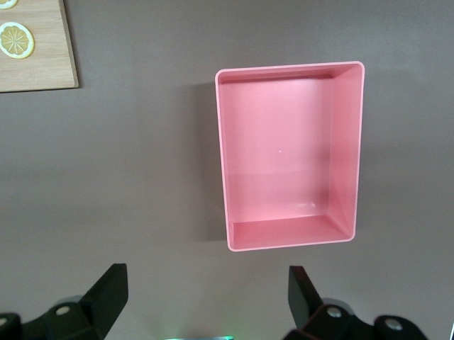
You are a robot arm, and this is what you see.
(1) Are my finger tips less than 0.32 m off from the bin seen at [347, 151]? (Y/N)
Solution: N.
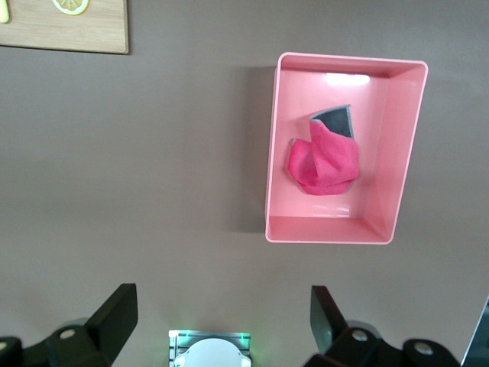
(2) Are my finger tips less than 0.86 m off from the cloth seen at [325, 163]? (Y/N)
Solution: Y.
